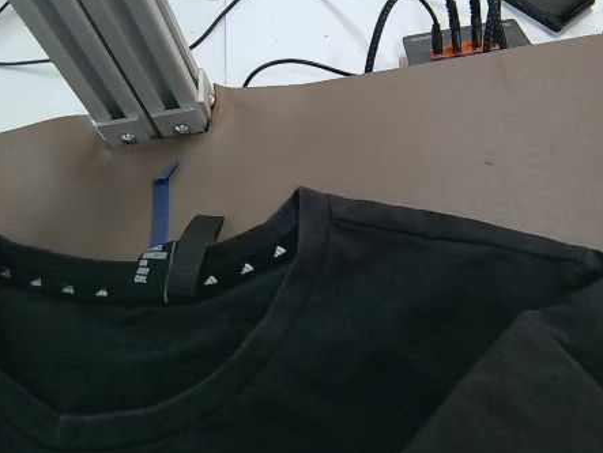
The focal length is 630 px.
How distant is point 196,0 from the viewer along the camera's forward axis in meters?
0.603

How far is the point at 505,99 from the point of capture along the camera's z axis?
0.356 m

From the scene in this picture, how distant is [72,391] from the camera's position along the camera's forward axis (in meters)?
0.312

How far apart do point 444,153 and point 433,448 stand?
16.2 centimetres

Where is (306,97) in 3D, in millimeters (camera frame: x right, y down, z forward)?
(3, -79, 381)

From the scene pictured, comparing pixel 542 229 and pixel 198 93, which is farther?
pixel 198 93

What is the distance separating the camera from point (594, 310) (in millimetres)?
280

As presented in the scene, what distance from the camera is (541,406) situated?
0.828 ft

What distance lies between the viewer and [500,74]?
36.6 cm

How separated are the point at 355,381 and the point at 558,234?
0.125 meters

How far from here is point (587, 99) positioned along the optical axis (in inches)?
13.65

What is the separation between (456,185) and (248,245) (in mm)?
116

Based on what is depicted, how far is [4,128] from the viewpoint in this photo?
1.846 ft

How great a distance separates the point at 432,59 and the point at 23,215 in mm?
307

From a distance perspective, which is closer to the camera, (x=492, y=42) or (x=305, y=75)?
(x=492, y=42)

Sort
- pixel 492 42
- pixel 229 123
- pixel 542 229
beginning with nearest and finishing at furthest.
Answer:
pixel 542 229
pixel 229 123
pixel 492 42

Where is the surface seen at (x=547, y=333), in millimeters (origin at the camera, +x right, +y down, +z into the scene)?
(107, 47, 274)
